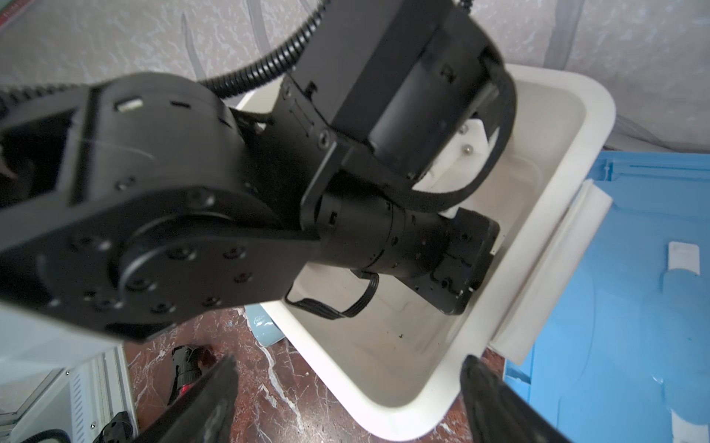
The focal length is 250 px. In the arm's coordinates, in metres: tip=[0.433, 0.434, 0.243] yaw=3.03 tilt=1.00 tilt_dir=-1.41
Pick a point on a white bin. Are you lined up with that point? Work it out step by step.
White bin: pixel (403, 399)
Going straight down, the gripper lands at: (420, 362)
Offset right in the image ~ 0.009 m, ignoring height (the point only appears left of the landing spot because of the viewpoint)
Offset up in the image ~ -0.016 m
Image right, in the arm's axes = (cos(yaw), sin(yaw)) = (cos(3.03), sin(3.03)) = (-0.994, 0.111)
Image up, in the arm's axes = (-sin(yaw), cos(yaw)) = (-0.111, -0.994)
Move = offset right * image right + offset up * image up = 0.009 * (-0.994, 0.111) + (-0.016) * (-0.111, -0.994) = (-0.007, 0.017) m
Target = tip + move = (0.433, 0.434) + (-0.007, 0.017) = (0.426, 0.451) m
Length of the move = sqrt((-0.007)**2 + 0.017**2) = 0.018 m
Lined up (within 0.02 m)? 0.018 < 0.02, so yes
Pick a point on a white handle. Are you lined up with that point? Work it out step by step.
White handle: pixel (545, 283)
Going straight down, the gripper lands at: (420, 362)
Offset right in the image ~ 0.087 m
Offset up in the image ~ 0.033 m
Image right, in the arm's axes = (cos(yaw), sin(yaw)) = (cos(3.03), sin(3.03)) = (-0.994, 0.111)
Image up, in the arm's axes = (-sin(yaw), cos(yaw)) = (-0.111, -0.994)
Move = offset right * image right + offset up * image up = 0.087 * (-0.994, 0.111) + 0.033 * (-0.111, -0.994) = (-0.090, -0.023) m
Target = tip + move = (0.433, 0.434) + (-0.090, -0.023) = (0.343, 0.411) m
Length of the move = sqrt((-0.090)**2 + (-0.023)**2) = 0.093 m
Lined up (within 0.02 m)? 0.093 >= 0.02, so no
